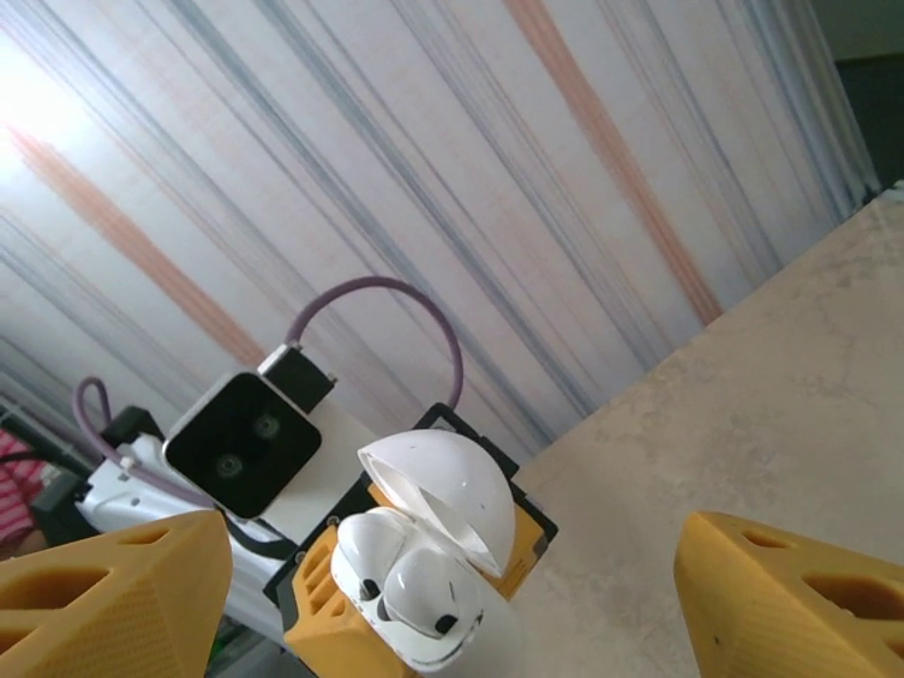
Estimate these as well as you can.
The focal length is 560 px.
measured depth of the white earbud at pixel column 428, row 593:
10.3 centimetres
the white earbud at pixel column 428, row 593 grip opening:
1.8 centimetres
